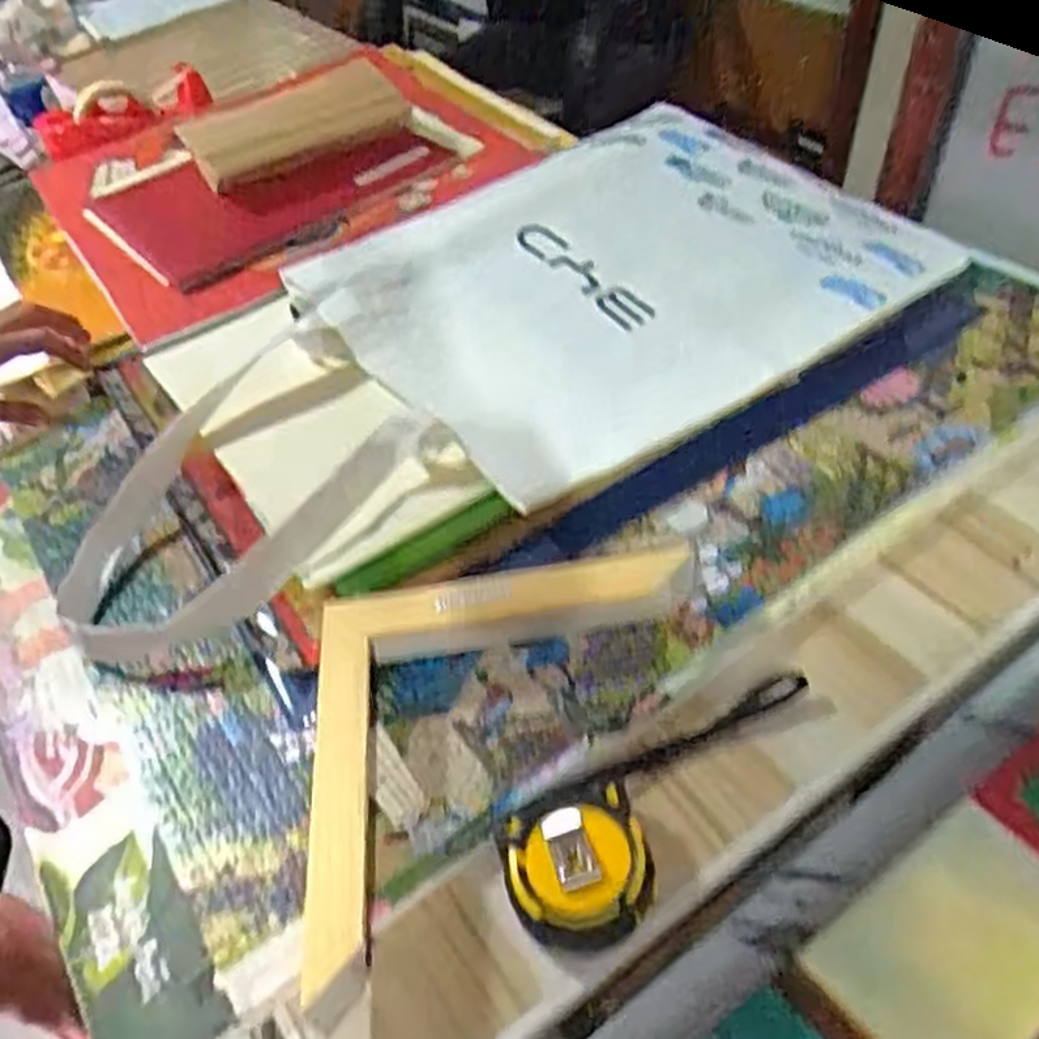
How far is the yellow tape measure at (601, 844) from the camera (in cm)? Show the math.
Edges: (492, 827), (808, 685)
True size ≈ 16.9 cm
Size in the image = √((808 - 492)² + (827 - 685)²) = 346 px
Focal length ≈ 900 px
Distance from the camera = focal length × true size / size in the image = 900 × 16.9 / 346 = 44.0 cm
